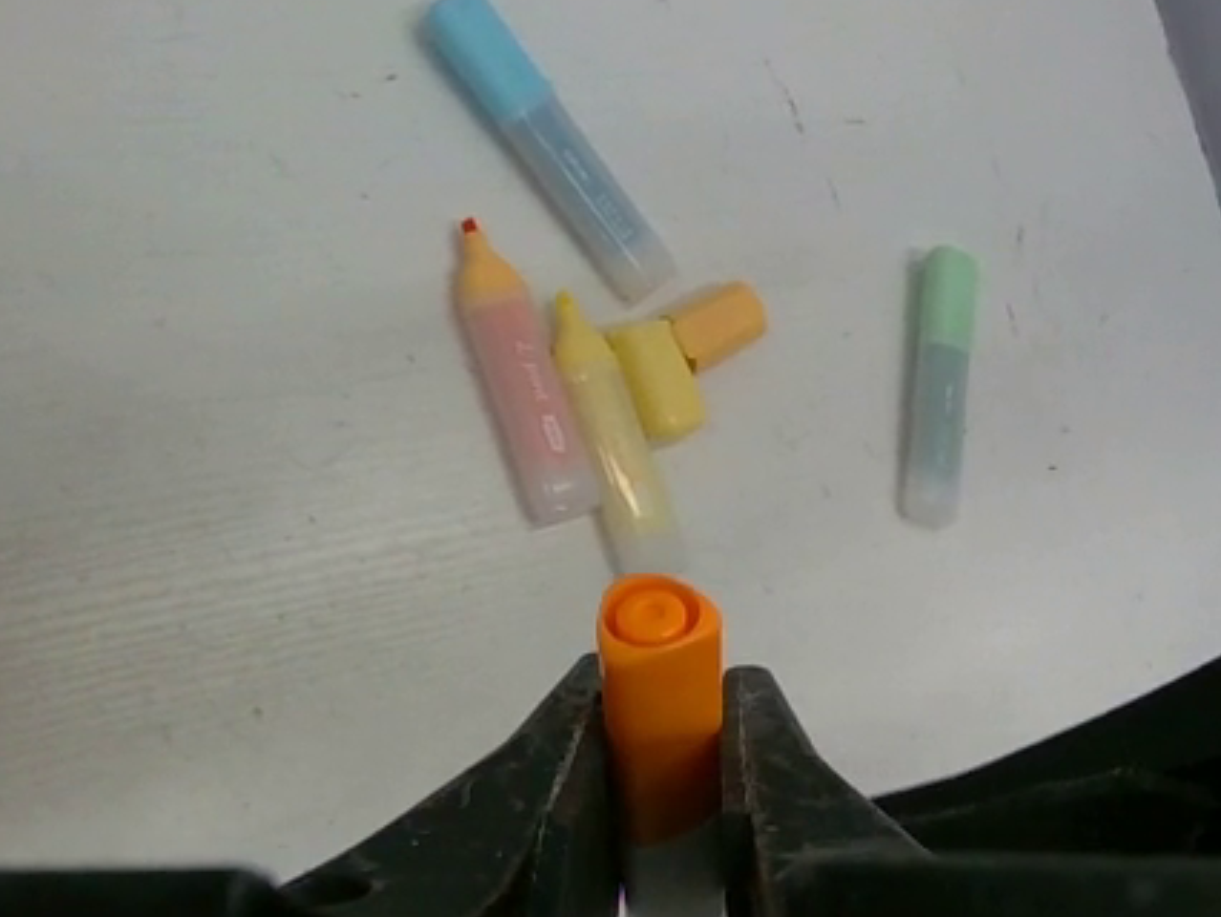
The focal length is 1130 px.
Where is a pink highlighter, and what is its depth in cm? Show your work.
Location: (525, 394)
Edge pixels: (468, 219), (569, 517)
Apparent span = sqrt((569 - 468)**2 + (517 - 219)**2) = 315 px
Physical span ~ 10.3 cm
Depth = focal length * physical span / apparent span = 1130 * 10.3 / 315 = 36.9 cm
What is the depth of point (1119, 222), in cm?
55.7
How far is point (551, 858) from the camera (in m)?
0.09
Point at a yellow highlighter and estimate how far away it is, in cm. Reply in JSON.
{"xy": [634, 508], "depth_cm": 37.8}
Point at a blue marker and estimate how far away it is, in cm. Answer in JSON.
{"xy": [462, 27], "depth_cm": 37.1}
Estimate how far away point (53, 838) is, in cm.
28.9
